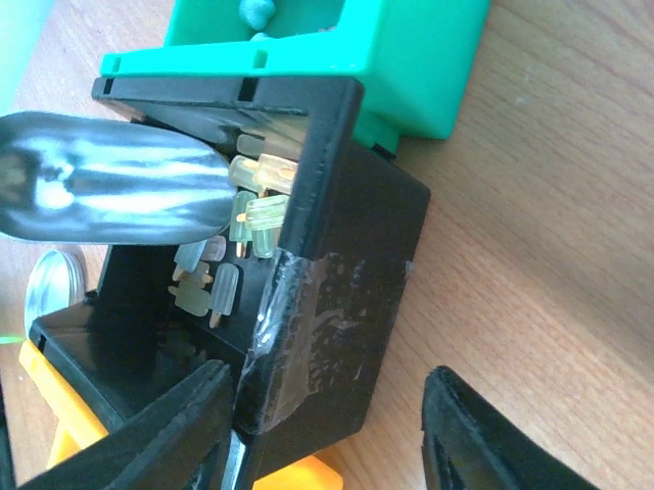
**Question:** Does aligning the hand with the lid @ x=55, y=286 involve moving right?
**Answer:** no

**Question:** Where is the silver scoop @ x=85, y=181 relative to my fingertips, in my own frame? In meters, please.
**Answer:** Travel 0.110 metres left, 0.021 metres up and 0.097 metres forward.

**Question:** Estimate how much forward motion is left before the fingertips draw level with the lid @ x=55, y=286. In meters, please.
**Answer:** 0.219 metres forward.

